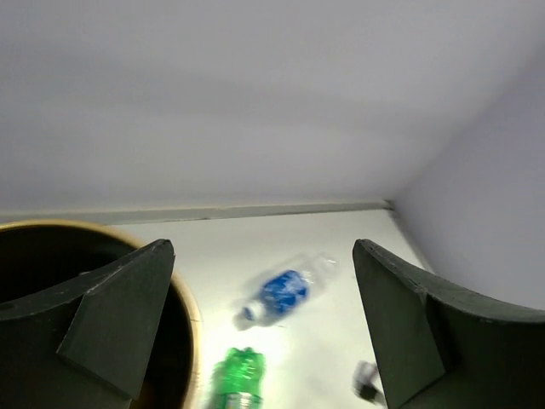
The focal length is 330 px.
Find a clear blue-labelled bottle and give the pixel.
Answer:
(285, 292)

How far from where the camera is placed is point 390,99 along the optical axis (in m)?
0.640

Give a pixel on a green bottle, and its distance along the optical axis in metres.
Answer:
(237, 378), 0.459 metres

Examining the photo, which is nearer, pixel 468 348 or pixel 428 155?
pixel 468 348

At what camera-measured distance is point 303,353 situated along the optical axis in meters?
0.578

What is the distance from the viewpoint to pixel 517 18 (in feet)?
1.916

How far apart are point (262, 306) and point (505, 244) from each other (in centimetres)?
58.2

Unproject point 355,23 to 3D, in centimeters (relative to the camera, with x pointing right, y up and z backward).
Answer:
(11.8, 27.2, -48.3)

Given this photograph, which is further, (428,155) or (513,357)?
(428,155)

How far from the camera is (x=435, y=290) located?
0.086 m

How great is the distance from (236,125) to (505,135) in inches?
24.01

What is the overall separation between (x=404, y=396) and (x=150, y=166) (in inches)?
21.28

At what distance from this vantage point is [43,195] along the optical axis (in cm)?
52.9

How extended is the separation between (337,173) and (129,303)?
709mm

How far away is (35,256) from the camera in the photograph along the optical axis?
11.24 inches

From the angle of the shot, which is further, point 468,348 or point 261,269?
point 261,269

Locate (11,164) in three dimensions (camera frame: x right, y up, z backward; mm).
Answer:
(-372, 63, -465)

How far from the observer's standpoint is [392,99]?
0.642 meters

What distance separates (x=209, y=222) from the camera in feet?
2.214
